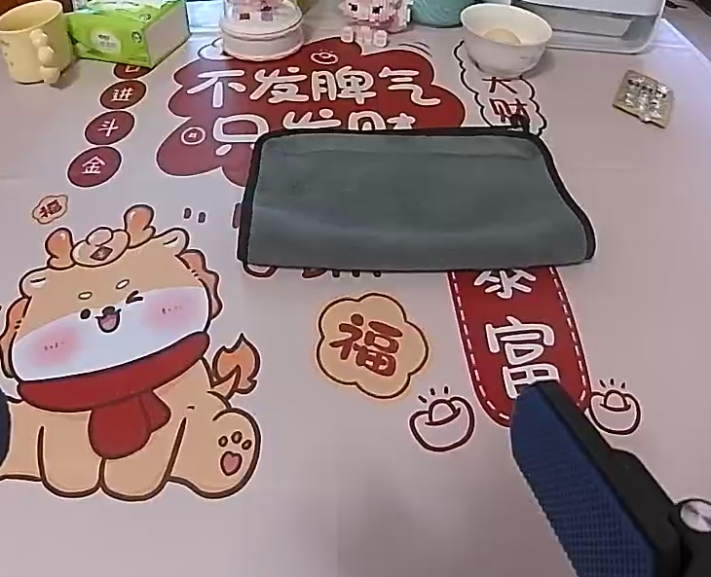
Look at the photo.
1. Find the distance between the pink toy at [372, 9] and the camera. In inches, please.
Roughly 27.6 in.
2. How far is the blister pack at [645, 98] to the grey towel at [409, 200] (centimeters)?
39.3 cm or so.
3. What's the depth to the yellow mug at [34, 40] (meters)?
0.595 m or so.
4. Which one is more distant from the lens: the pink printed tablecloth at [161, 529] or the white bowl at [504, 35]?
Probably the white bowl.
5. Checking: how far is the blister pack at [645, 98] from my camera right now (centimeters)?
67.5 cm, roughly.
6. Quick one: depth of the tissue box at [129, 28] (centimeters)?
The depth is 64.0 cm.
